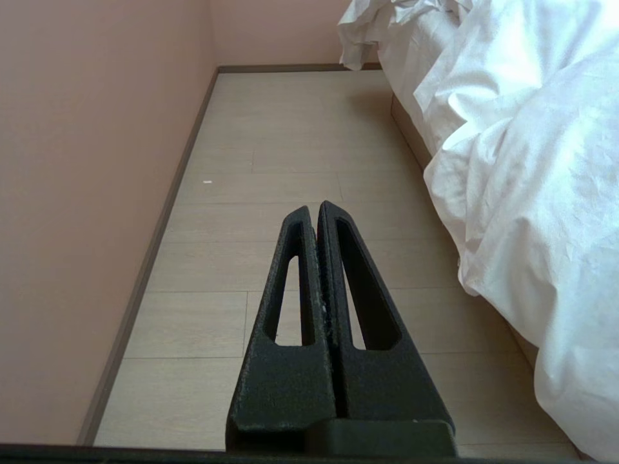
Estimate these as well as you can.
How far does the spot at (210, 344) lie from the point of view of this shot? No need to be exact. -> around 94 cm
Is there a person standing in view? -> No, nobody is in view.
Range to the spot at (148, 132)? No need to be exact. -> around 106 cm
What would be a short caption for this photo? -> Black gripper over a bedroom floor
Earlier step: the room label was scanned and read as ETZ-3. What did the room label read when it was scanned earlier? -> The room label read ETZ-3.
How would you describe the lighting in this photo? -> Soft and somewhat dim
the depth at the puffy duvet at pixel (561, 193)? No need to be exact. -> around 48 cm
